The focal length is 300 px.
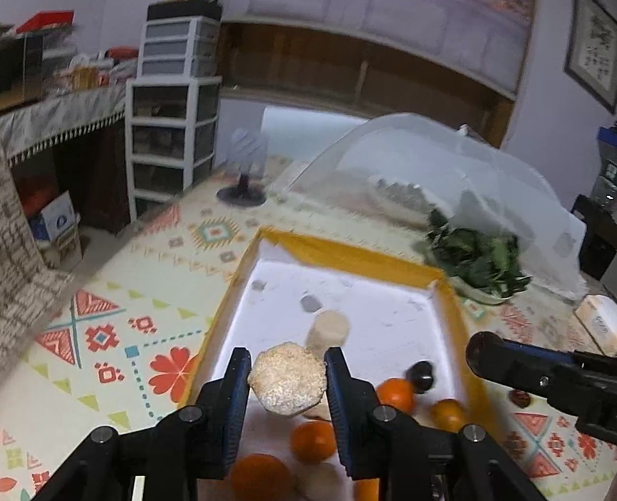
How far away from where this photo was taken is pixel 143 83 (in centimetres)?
108.9

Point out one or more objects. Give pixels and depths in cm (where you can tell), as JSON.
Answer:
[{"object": "small fan", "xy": [244, 162], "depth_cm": 44.0}, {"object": "white mesh food cover", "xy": [427, 166]}]

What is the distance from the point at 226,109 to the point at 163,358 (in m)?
1.486

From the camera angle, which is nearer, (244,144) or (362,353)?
(362,353)

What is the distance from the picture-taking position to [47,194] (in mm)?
947

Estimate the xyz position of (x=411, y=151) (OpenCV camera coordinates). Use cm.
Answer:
(20.7, -20.0, 55.3)

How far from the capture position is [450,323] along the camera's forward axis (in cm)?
29.7

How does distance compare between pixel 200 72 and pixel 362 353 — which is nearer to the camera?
pixel 362 353

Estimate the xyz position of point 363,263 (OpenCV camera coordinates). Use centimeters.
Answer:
(6.4, 1.5, 34.8)

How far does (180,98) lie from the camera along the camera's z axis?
1143mm

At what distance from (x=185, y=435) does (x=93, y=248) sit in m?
1.674

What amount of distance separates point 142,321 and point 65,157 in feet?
5.526

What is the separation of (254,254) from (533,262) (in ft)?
1.787

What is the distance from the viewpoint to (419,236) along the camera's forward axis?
0.509m

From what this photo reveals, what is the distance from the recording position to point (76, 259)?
117.0 cm

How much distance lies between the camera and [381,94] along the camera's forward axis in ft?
4.483

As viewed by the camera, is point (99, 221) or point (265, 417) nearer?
point (265, 417)

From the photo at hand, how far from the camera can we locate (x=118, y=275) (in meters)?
0.279
